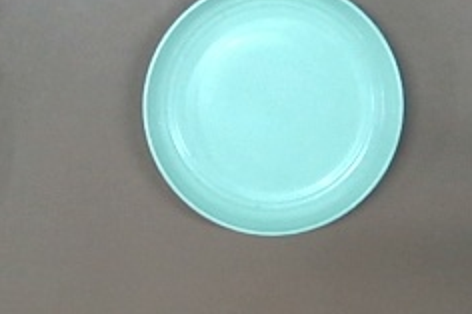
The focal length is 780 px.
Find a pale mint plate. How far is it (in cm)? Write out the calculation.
Pixel: (275, 83)
Edges: (143, 107), (403, 107)
Apparent size = 403 - 143 = 260 px
Actual size ≈ 20.0 cm
Depth = focal length × actual size / apparent size = 780 × 20.0 / 260 = 60.0 cm
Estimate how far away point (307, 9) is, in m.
0.595
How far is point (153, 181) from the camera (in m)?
0.637
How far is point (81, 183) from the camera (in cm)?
64.1
